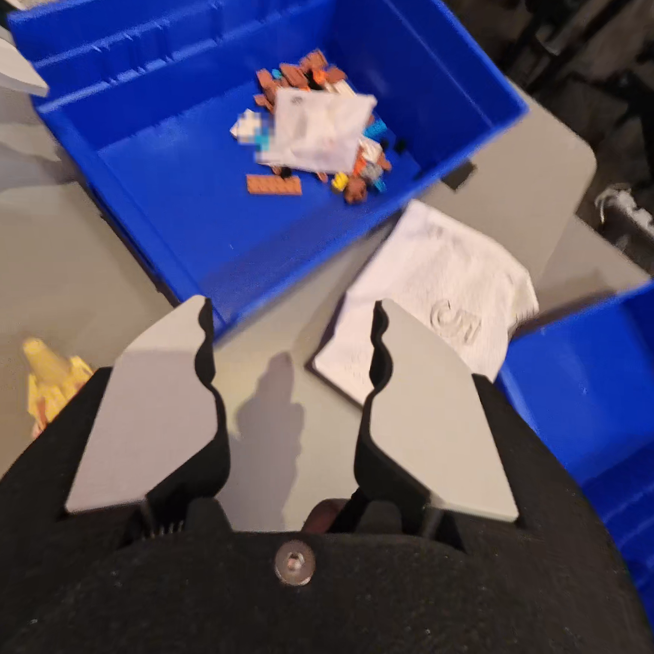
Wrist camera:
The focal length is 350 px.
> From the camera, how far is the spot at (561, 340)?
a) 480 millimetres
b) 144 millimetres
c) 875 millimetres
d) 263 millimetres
a) 480 millimetres
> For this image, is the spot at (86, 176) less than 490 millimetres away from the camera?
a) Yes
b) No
a) Yes
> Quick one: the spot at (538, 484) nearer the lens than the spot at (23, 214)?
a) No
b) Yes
b) Yes
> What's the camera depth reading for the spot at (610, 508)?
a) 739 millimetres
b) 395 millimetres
b) 395 millimetres
